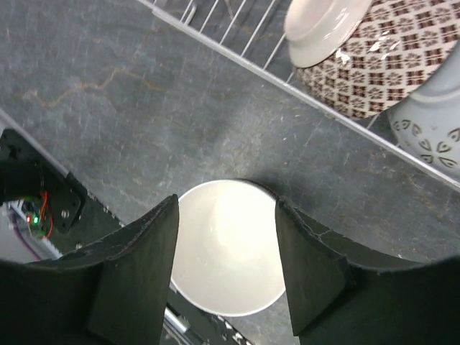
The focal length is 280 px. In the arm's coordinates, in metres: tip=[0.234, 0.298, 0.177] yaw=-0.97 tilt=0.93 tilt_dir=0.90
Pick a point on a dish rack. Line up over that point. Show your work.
Dish rack: pixel (216, 23)
Where the gripper would land: (265, 192)
Gap right in the image ≈ -0.075 m
Gap up in the image ≈ 0.185 m
Image right, in the arm's axes = (cos(yaw), sin(yaw)) = (cos(-0.97), sin(-0.97)) = (0.565, -0.825)
Image up, in the arm's axes = (-sin(yaw), cos(yaw)) = (0.825, 0.565)
Move = gap right × image right + gap up × image up = -0.075 × (0.565, -0.825) + 0.185 × (0.825, 0.565) = (0.110, 0.166) m
Goal = tip + move = (0.234, 0.298) + (0.110, 0.166) = (0.344, 0.464) m
Distance to move = √(0.110² + 0.166²) = 0.199 m
Lined up before the move (within 0.02 m)? 0.199 ≥ 0.02, so no
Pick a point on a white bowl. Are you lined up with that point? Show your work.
White bowl: pixel (227, 271)
Where the gripper would land: (265, 192)
Gap right in the image ≈ -0.046 m
Gap up in the image ≈ -0.081 m
Image right, in the arm's axes = (cos(yaw), sin(yaw)) = (cos(-0.97), sin(-0.97)) = (0.565, -0.825)
Image up, in the arm's axes = (-sin(yaw), cos(yaw)) = (0.825, 0.565)
Move = gap right × image right + gap up × image up = -0.046 × (0.565, -0.825) + (-0.081) × (0.825, 0.565) = (-0.093, -0.008) m
Goal = tip + move = (0.234, 0.298) + (-0.093, -0.008) = (0.141, 0.290) m
Distance to move = √((-0.093)² + (-0.008)²) = 0.093 m
Lined up (within 0.02 m)? 0.093 ≥ 0.02, so no
